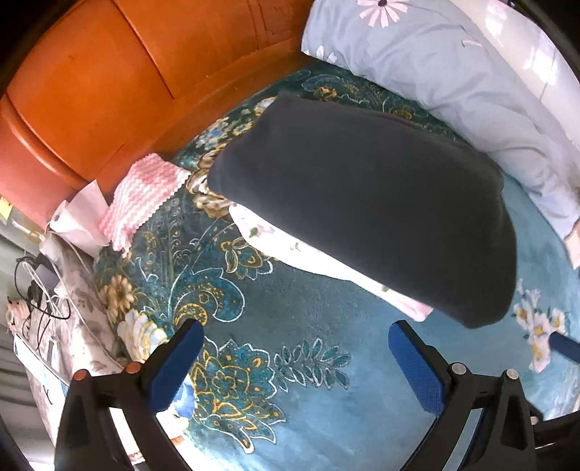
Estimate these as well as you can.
What's the spatial distance between the surface at <261, 136> and the folded dark garment @ <363, 203>? Use a full sentence. -> distance from the surface at <261, 136> to the folded dark garment @ <363, 203> is roughly 17.4 centimetres
What's the spatial distance between the surface at <313, 198> and the surface at <321, 316>? Use a full sentence. -> distance from the surface at <313, 198> to the surface at <321, 316> is roughly 14.4 centimetres
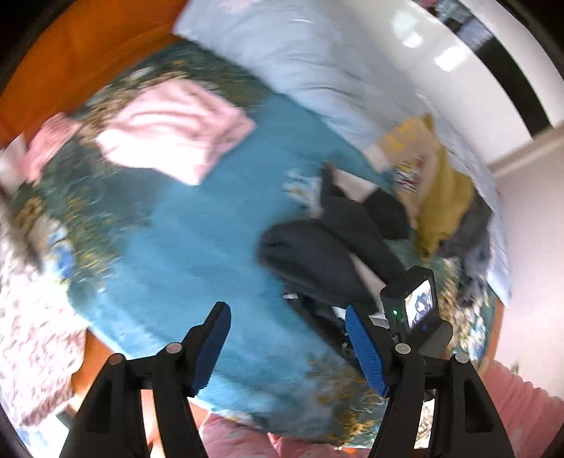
What's the spatial distance between the teal blanket @ <197, 240> and the surface at <430, 123>? Use a full sentence. -> distance from the teal blanket @ <197, 240> to the surface at <430, 123> is roughly 86.3 centimetres
What's the spatial distance between the pale blue pillow @ <300, 60> and the floral bedspread @ <458, 317>? Use a full sentence. -> distance from the pale blue pillow @ <300, 60> to the floral bedspread @ <458, 317> is roughly 98.8 centimetres
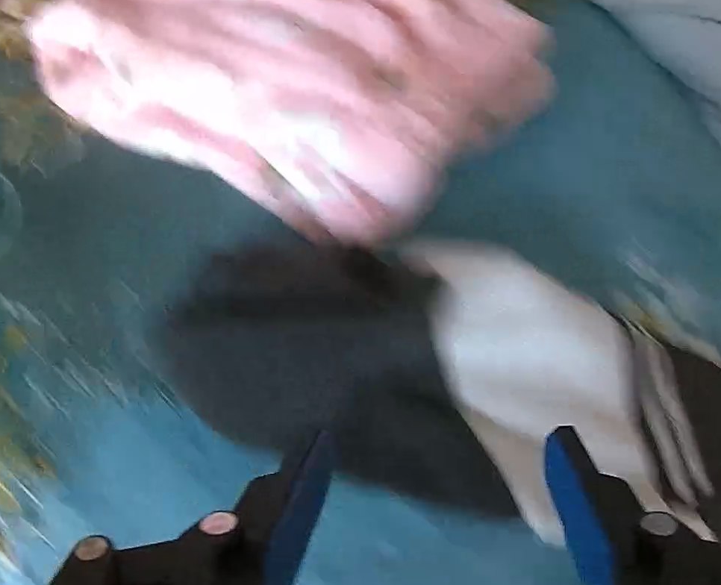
What's the spatial distance between the pink garment @ <292, 63> and the surface at <195, 60>? Use a full sentence. -> distance from the pink garment @ <292, 63> to the surface at <195, 60> is roughly 5.7 centimetres
What's the spatial distance between the teal floral bedspread @ <75, 266> and the black-and-white jacket @ <516, 354>? Use a full sentence. -> distance from the teal floral bedspread @ <75, 266> to the black-and-white jacket @ <516, 354> is roughly 24.6 centimetres
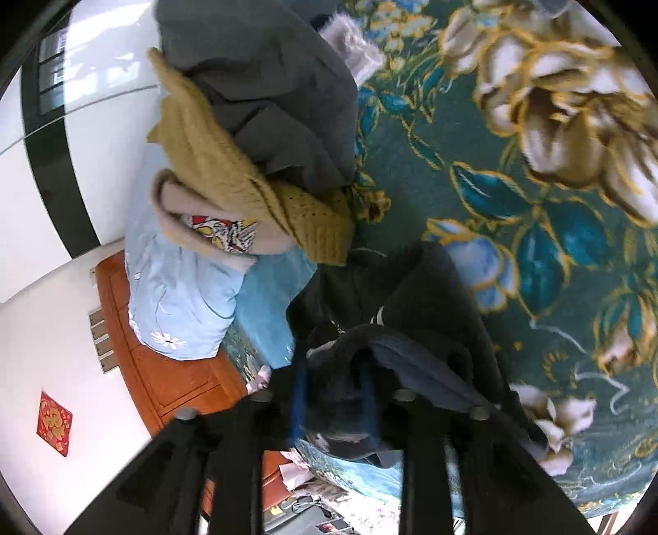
What's the spatial distance between the black garment @ <411, 288> and the mustard-yellow knitted sweater @ <230, 173>? Use a full sentence. -> distance from the black garment @ <411, 288> to the mustard-yellow knitted sweater @ <230, 173> is roughly 18.0 centimetres
What's the spatial distance between the plain dark grey garment @ <267, 82> and the dark green floral bedspread @ <432, 185>? Use a full sentence. -> distance from the plain dark grey garment @ <267, 82> to the dark green floral bedspread @ <432, 185> is roughly 16.3 centimetres
